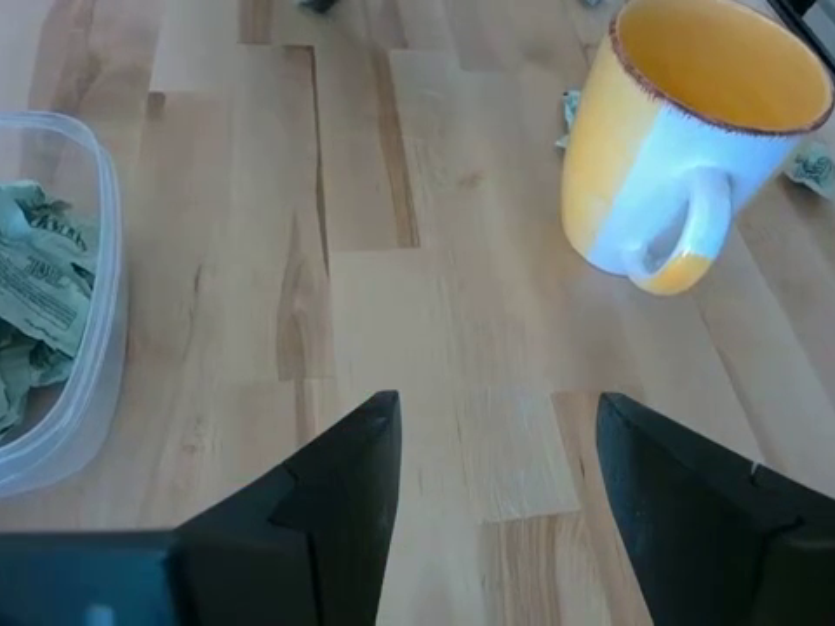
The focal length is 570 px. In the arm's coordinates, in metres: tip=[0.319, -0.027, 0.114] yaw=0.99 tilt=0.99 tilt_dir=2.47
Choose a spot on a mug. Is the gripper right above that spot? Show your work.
Mug: at (707, 96)
Spot straight below the gripper: (437, 556)
Error right in the picture ~ 0.111 m
Error up in the picture ~ 0.181 m
Picture right, in the arm's axes = (cos(yaw), sin(yaw)) = (cos(0.99), sin(0.99)) = (0.549, 0.836)
Picture up, in the arm's axes = (-sin(yaw), cos(yaw)) = (-0.836, 0.549)
Move = error right * picture right + error up * picture up = 0.111 * (0.549, 0.836) + 0.181 * (-0.836, 0.549) = (-0.090, 0.192) m
New position = tip + move = (0.319, -0.027) + (-0.090, 0.192) = (0.229, 0.165) m
Distance to move = sqrt((-0.090)**2 + 0.192**2) = 0.212 m
Lined up (within 0.02 m)? 0.212 >= 0.02, so no
